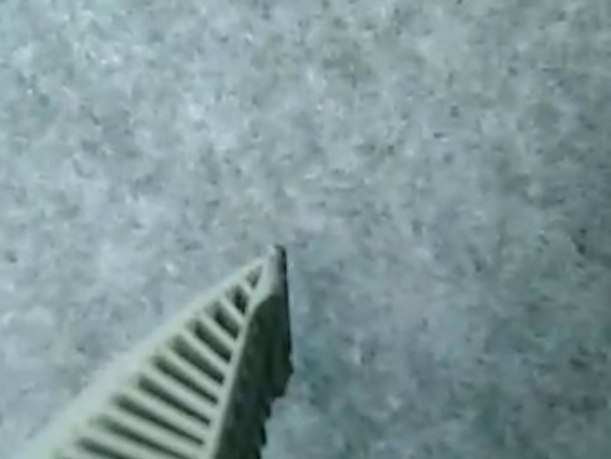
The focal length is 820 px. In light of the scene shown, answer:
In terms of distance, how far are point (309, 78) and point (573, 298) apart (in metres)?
0.06

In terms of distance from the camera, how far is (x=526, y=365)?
14.7 cm

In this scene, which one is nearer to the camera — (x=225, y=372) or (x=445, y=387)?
(x=225, y=372)

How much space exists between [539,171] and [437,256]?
24 mm

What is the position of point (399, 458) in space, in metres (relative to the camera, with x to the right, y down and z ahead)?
(0.017, 0.040, 0.148)

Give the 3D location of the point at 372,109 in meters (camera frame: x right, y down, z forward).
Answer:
(0.011, -0.020, 0.140)

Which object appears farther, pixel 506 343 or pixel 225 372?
pixel 506 343

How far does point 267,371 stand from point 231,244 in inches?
1.14

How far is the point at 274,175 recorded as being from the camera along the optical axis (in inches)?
5.51

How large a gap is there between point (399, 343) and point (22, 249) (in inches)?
2.55

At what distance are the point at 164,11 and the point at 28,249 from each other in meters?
0.04

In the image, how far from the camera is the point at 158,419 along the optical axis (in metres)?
0.10

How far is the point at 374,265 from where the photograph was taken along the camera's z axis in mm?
143

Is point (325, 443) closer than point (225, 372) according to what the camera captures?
No

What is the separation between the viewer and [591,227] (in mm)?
145

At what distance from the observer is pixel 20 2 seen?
0.439ft

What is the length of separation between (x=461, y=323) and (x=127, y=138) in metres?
0.07

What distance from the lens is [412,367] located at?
14.6 cm

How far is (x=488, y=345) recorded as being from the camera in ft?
0.48

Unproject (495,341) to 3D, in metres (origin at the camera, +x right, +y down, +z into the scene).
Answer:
(0.034, 0.020, 0.146)

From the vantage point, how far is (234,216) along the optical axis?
5.52 inches
